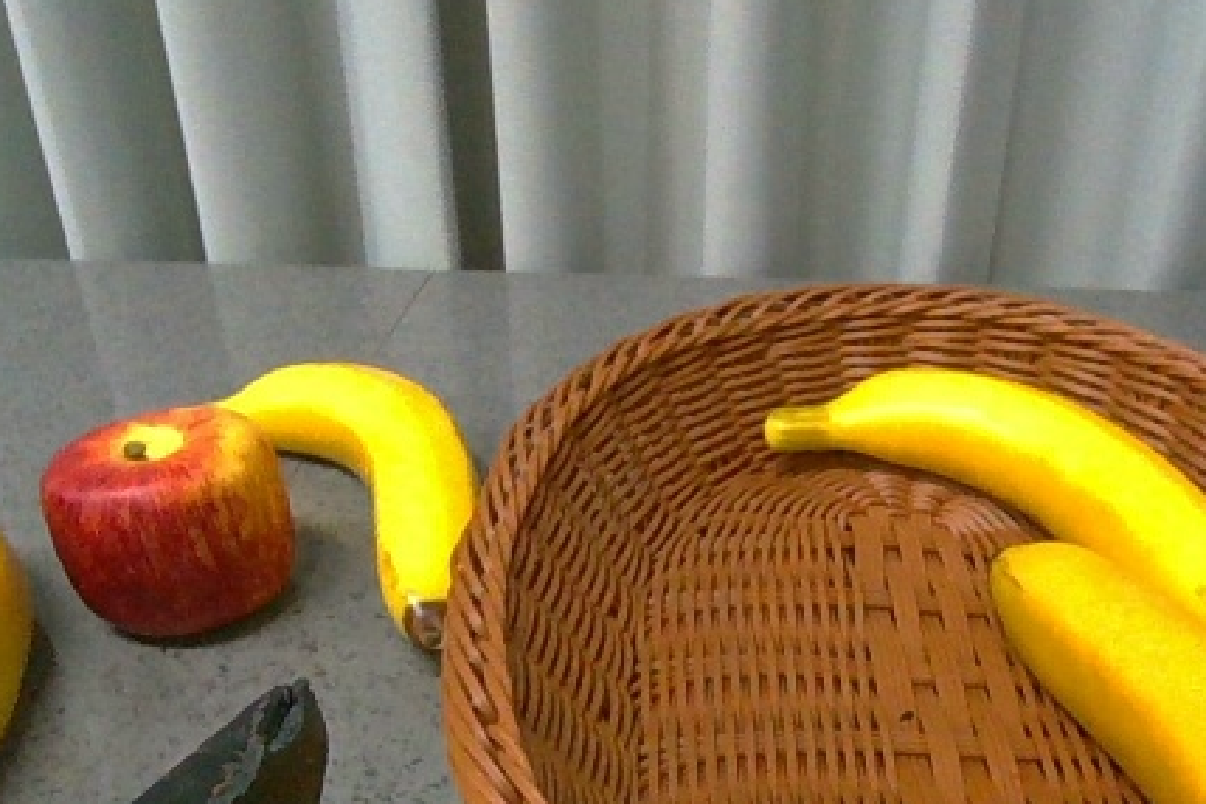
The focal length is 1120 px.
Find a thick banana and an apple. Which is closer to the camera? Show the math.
Thick banana: pixel (1021, 442), depth ≈ 37.7 cm
Apple: pixel (164, 504), depth ≈ 32.8 cm
Compare the depths: 32.8 < 37.7
Closer to the camera: apple
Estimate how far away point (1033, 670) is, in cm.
31.8
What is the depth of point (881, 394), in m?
0.405
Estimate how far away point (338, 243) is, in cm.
68.9
